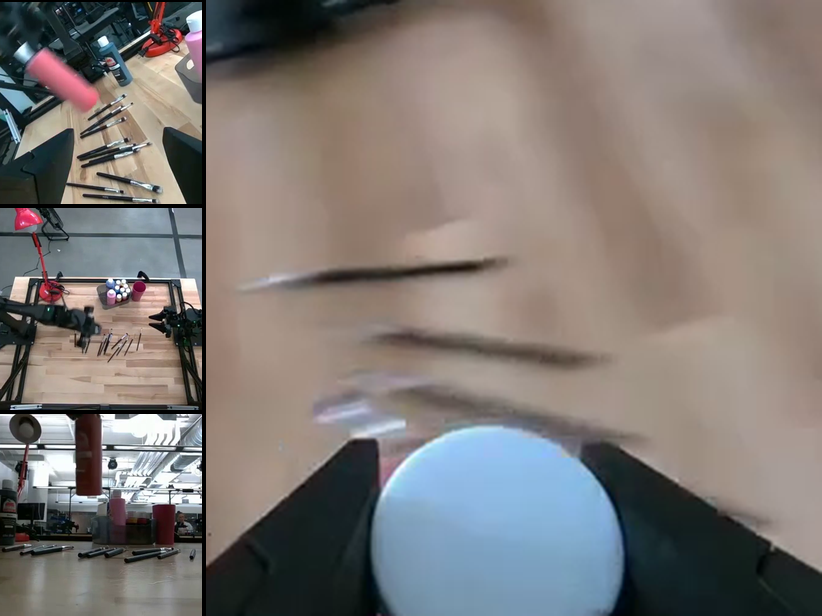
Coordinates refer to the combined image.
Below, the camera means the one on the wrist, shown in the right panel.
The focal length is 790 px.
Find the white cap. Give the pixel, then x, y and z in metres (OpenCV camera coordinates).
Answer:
[496,551], at (-0.002, 0.025, 0.080)

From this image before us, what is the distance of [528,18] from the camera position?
52.3 centimetres

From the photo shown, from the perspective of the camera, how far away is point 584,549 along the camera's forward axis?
3.22 inches

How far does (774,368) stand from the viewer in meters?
0.372

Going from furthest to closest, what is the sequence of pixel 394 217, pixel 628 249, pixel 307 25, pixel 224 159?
1. pixel 307 25
2. pixel 224 159
3. pixel 394 217
4. pixel 628 249

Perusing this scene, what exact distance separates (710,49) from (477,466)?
17.65 inches

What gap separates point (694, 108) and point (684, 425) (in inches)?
7.58

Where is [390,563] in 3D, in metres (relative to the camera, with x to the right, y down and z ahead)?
(-0.013, 0.026, 0.079)

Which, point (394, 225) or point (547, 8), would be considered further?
point (547, 8)

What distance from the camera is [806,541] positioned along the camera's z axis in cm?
32.9

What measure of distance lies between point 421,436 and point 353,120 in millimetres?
225

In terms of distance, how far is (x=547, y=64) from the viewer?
0.498 m

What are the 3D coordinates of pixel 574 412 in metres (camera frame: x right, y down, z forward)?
(0.027, 0.049, 0.371)

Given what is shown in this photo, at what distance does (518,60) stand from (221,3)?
207 millimetres

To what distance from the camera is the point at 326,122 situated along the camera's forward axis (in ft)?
1.631

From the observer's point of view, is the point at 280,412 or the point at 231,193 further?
the point at 231,193

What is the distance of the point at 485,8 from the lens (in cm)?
53.3

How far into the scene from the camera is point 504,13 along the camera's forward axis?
0.529 metres
